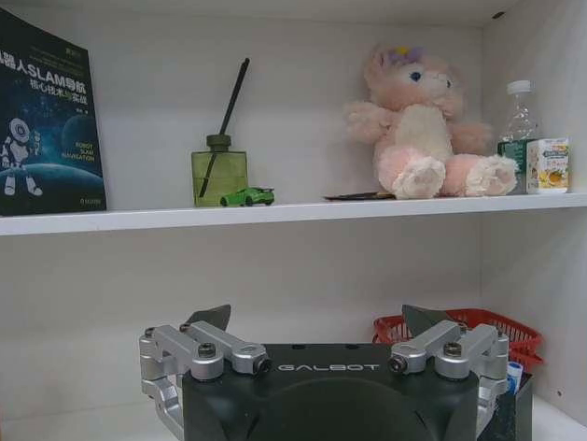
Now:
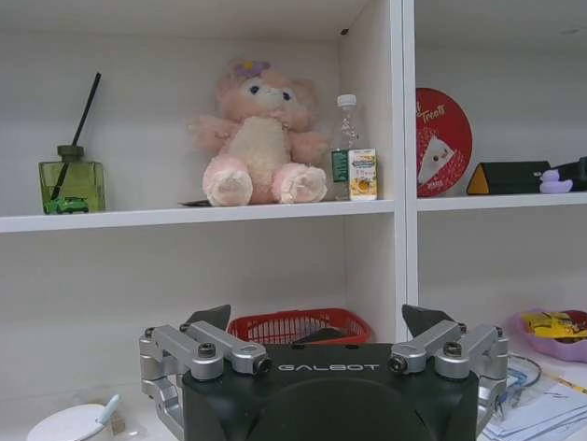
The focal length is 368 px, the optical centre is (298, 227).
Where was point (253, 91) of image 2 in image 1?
[414, 77]
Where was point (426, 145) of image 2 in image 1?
hidden
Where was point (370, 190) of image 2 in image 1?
[562, 182]
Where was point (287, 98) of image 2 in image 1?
[449, 85]
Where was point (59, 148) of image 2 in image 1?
[208, 137]
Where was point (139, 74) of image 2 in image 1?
[284, 60]
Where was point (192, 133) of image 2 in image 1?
[355, 121]
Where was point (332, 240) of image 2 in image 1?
[469, 237]
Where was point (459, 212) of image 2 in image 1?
out of view
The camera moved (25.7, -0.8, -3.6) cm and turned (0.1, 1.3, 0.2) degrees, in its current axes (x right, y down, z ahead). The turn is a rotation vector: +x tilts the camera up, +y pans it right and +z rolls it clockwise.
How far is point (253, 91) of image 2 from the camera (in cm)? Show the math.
In image 1: (414, 77)
Lens distortion: small
Without the rotation = (414, 77) rotated by (-0.1, -1.3, -0.2) degrees = (404, 78)
Shift in x = 404 - 253 = 151 px
Pixels from centre = 404 - 298 = 106 px
Depth = (focal length * move right - pixels from centre * move ahead) / shift = (368 * 25.7 - 106 * (-3.6)) / 151 = (9457.6 - (-381.6)) / 151 = 9839.2 / 151 = 65.2 cm
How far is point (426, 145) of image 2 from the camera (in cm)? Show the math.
In image 1: hidden, so can't triangulate
Depth ~ 73.0 cm
